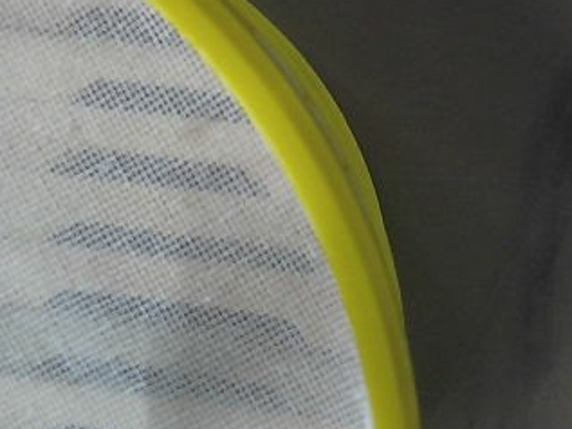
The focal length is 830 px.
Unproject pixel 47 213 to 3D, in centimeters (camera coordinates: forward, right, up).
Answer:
(17.4, -5.0, 0.0)

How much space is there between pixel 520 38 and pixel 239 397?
0.426 feet

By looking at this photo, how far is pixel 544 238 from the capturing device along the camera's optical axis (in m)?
0.24

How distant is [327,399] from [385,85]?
4.10 inches

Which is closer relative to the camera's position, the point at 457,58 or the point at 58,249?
the point at 58,249

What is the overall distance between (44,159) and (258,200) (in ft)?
0.15

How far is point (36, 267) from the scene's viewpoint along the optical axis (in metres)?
0.18

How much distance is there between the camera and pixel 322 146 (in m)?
0.14

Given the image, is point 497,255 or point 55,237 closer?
point 55,237

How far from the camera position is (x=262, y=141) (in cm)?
16.1

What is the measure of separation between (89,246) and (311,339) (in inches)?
1.98

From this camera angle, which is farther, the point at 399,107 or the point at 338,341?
the point at 399,107

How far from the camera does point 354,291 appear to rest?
143 millimetres

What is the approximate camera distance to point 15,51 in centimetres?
16.5

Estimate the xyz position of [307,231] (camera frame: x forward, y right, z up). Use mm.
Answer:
(163, 4, -3)

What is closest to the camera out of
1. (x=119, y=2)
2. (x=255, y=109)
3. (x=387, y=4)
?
(x=255, y=109)

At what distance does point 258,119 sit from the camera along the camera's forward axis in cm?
13.6

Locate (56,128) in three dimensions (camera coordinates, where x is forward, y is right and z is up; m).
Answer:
(0.170, -0.047, 0.018)

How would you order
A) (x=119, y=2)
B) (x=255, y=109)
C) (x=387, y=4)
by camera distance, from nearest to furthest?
(x=255, y=109), (x=119, y=2), (x=387, y=4)

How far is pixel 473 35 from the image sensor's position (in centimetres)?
23.5

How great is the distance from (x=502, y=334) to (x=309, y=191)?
12.8cm

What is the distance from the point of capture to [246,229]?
167mm

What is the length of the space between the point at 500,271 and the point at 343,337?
0.09 m
